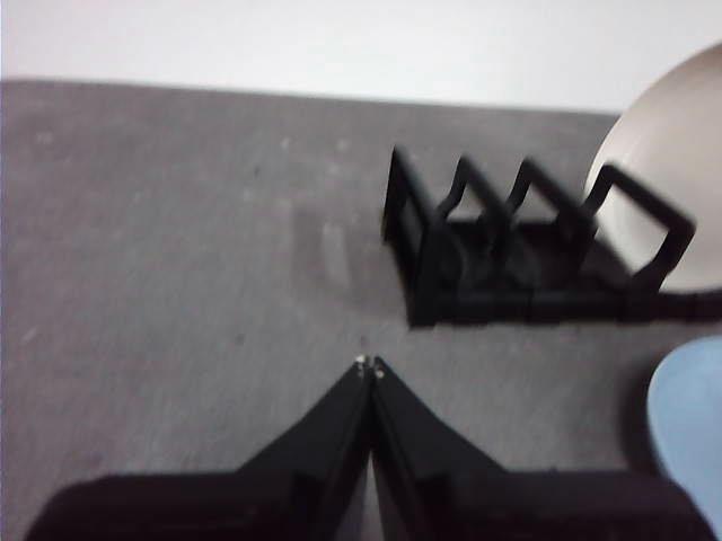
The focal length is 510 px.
camera to pixel x=454, y=348 distance pls
I need it in m. Round it. Tell me briefly.

Estimated at 0.32 m.

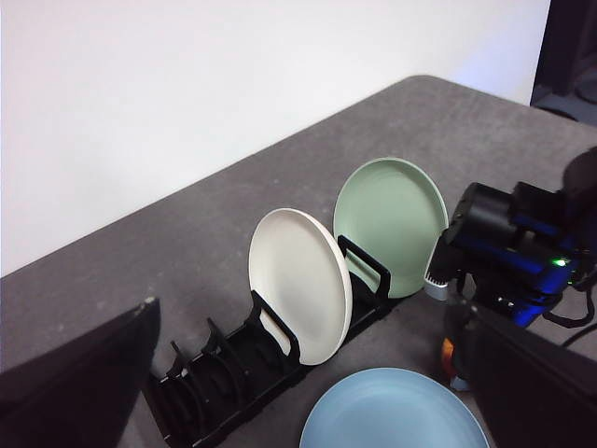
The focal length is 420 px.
camera to pixel x=196, y=192 distance pls
I need it in m. Round it. Tell me briefly.

Estimated at 0.91 m.

